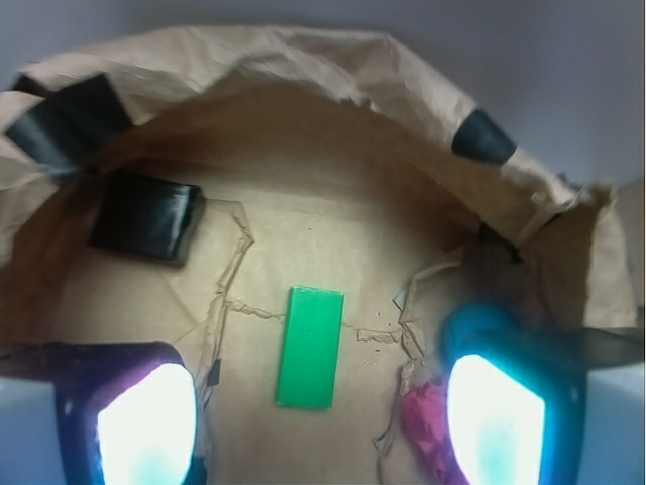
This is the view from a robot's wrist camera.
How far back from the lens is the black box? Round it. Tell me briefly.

It's 7 in away.

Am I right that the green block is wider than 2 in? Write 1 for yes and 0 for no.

0

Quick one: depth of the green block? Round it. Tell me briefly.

Somewhere near 7 in.

